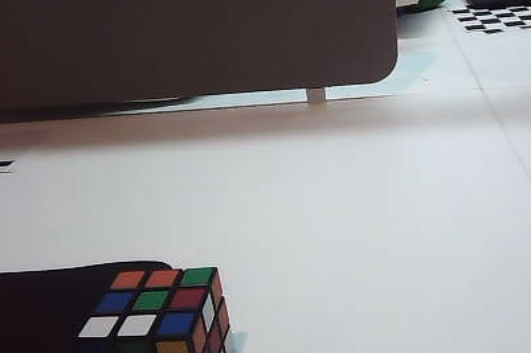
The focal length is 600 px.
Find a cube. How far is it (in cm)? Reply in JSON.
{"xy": [155, 336], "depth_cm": 28.4}
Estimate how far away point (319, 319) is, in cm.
37.5
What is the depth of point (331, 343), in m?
0.354
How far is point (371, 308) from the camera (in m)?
0.380
